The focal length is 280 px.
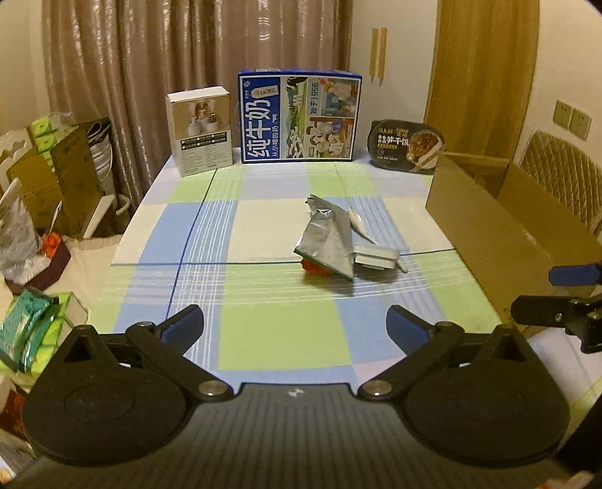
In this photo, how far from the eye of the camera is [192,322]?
0.390 feet

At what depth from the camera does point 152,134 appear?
4.524ft

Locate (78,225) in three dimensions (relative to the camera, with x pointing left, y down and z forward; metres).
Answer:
(0.887, -0.057, 0.896)

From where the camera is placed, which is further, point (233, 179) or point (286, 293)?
point (233, 179)

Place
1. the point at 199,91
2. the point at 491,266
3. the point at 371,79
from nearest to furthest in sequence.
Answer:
1. the point at 491,266
2. the point at 199,91
3. the point at 371,79

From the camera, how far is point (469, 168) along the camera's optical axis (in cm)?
47.6

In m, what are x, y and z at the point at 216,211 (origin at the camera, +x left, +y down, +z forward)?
(0.147, -0.052, 0.506)

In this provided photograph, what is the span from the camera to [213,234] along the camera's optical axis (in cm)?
45.4

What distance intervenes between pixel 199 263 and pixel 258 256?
0.297 ft

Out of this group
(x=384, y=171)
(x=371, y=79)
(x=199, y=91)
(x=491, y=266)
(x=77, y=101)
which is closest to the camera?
(x=491, y=266)

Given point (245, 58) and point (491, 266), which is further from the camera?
point (245, 58)

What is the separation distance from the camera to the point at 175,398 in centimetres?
5.3

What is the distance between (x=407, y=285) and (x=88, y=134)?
151.2cm

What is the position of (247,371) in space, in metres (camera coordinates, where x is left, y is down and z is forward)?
(0.052, 0.141, 0.274)

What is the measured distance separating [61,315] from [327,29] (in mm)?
1609

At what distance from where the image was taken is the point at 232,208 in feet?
1.69

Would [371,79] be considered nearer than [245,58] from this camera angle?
Yes

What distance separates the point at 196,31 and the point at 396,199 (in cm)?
128.3

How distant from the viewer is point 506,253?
306mm

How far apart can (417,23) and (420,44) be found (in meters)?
0.09

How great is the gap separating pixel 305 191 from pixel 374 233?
6.85 inches

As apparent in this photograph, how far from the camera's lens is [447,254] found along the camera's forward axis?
43.1 centimetres

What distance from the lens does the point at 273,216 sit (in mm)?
499
